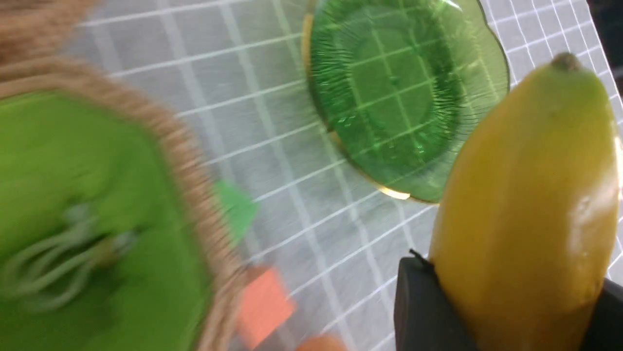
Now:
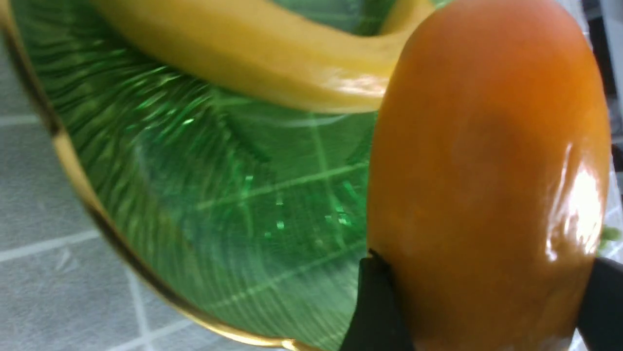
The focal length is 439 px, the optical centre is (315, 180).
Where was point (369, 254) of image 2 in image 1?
on the gripper
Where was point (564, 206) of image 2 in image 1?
moved
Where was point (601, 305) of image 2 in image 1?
on the gripper
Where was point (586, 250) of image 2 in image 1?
moved
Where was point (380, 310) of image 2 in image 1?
on the gripper
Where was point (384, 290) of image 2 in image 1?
on the gripper
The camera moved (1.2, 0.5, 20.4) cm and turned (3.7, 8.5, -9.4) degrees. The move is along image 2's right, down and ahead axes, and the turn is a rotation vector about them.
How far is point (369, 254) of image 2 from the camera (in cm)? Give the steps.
In image 1: it moves with the camera, so can't triangulate
Estimated depth ≈ 11.7 cm
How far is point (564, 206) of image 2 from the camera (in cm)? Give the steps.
In image 1: it moved, so can't triangulate
Estimated depth ≈ 9.1 cm
